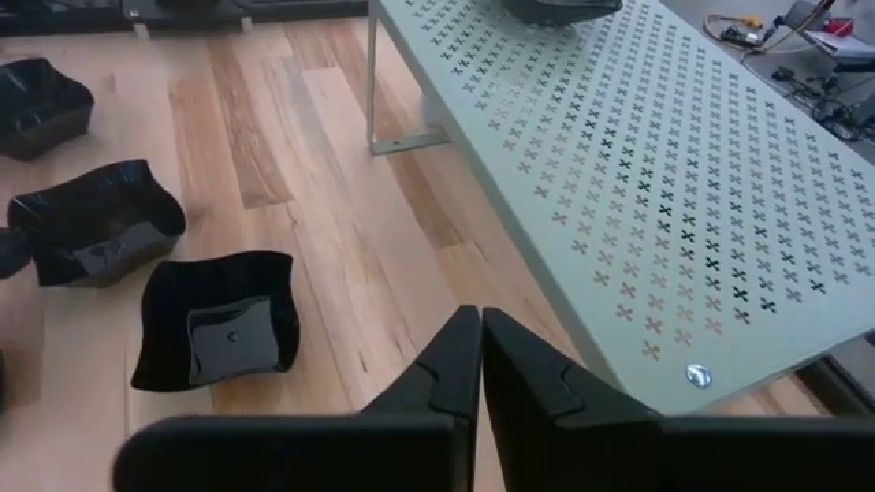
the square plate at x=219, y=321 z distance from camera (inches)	11.6
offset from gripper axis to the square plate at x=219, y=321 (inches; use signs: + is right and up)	[-6.2, -3.6]
